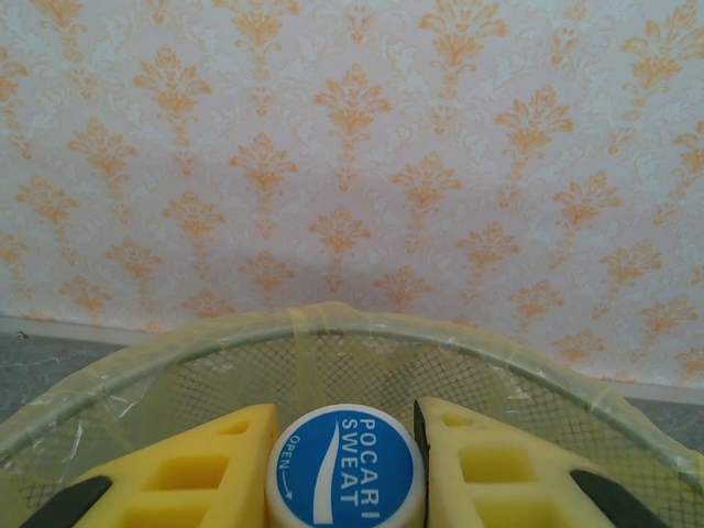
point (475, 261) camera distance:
17 inches
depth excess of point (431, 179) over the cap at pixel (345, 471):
12 inches
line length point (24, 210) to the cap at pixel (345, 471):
19 inches
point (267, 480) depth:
3 inches
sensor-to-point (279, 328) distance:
6 inches
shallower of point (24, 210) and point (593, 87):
point (593, 87)
